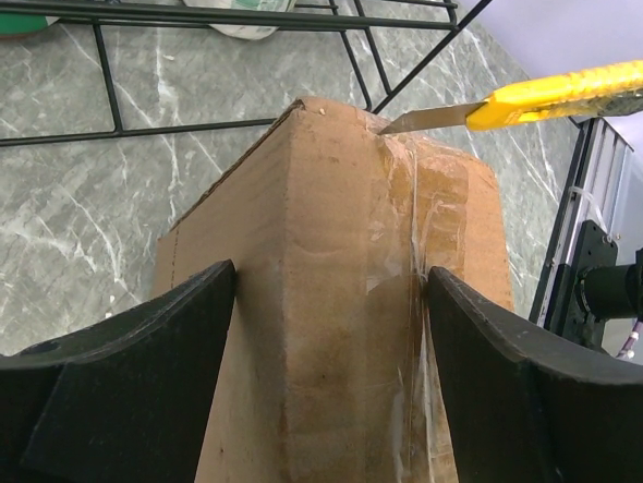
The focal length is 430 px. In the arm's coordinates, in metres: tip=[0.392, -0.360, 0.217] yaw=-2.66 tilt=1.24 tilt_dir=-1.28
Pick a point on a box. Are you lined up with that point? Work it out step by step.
Box: pixel (332, 218)
Where the gripper would land if it went straight down: (330, 274)
Gap right in the image ≈ -0.011 m
Gap up in the image ≈ 0.011 m
Image right, in the arm's axes = (cos(yaw), sin(yaw)) = (cos(-2.66), sin(-2.66)) = (-0.886, -0.463)
Image up, in the arm's axes = (-sin(yaw), cos(yaw)) = (0.463, -0.886)
Move = gap right × image right + gap up × image up = -0.011 × (-0.886, -0.463) + 0.011 × (0.463, -0.886) = (0.015, -0.005) m
Target = tip + move = (0.392, -0.360) + (0.015, -0.005) = (0.407, -0.365) m
Length of the move = √(0.015² + (-0.005)²) = 0.016 m
Lined up (within 0.02 m)? 0.016 < 0.02, so yes
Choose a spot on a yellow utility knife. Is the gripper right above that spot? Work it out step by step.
Yellow utility knife: pixel (621, 89)
Where the gripper would land if it went straight down: (330, 274)
Gap right in the image ≈ 0.063 m
Gap up in the image ≈ 0.052 m
Image right, in the arm's axes = (cos(yaw), sin(yaw)) = (cos(-2.66), sin(-2.66)) = (-0.886, -0.463)
Image up, in the arm's axes = (-sin(yaw), cos(yaw)) = (0.463, -0.886)
Move = gap right × image right + gap up × image up = 0.063 × (-0.886, -0.463) + 0.052 × (0.463, -0.886) = (-0.032, -0.075) m
Target = tip + move = (0.392, -0.360) + (-0.032, -0.075) = (0.360, -0.435) m
Length of the move = √((-0.032)² + (-0.075)²) = 0.082 m
Lined up (within 0.02 m)? 0.082 ≥ 0.02, so no
